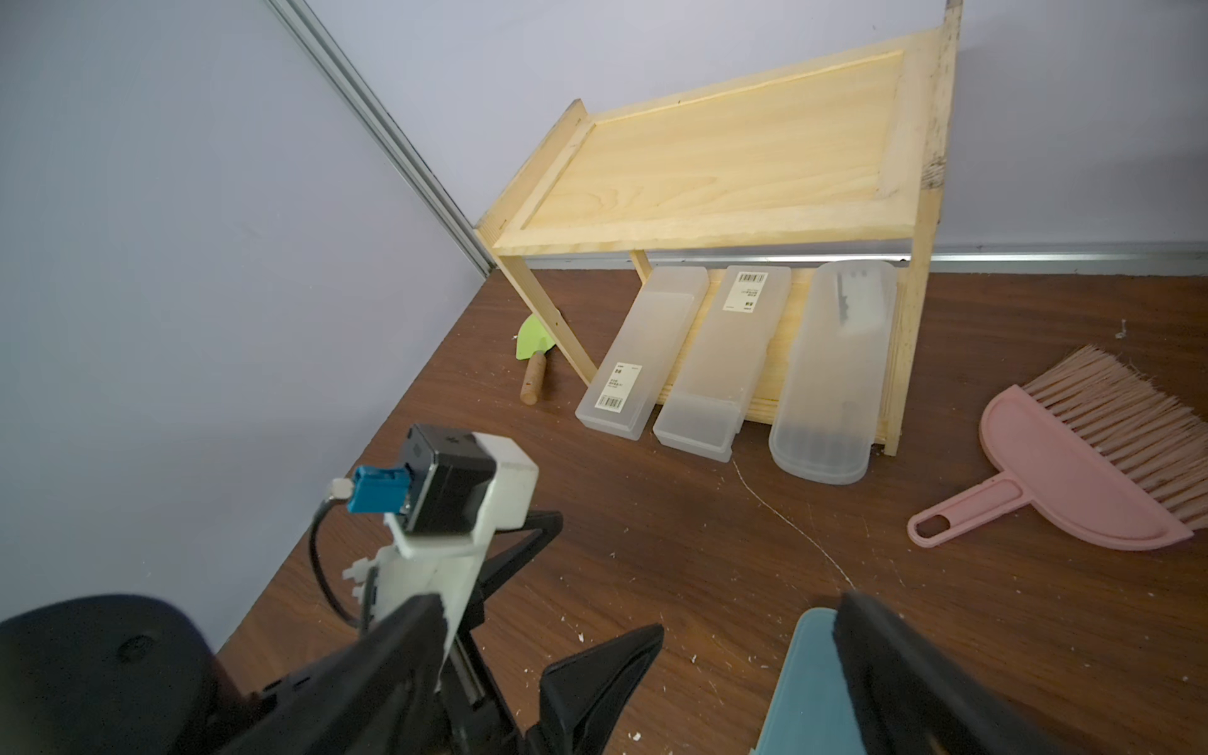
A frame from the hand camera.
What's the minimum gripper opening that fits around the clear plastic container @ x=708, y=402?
7.5 centimetres
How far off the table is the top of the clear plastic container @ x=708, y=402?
4.9 centimetres
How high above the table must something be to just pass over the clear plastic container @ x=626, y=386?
4.9 centimetres
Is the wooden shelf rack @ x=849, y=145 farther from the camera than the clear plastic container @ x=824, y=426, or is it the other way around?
The clear plastic container
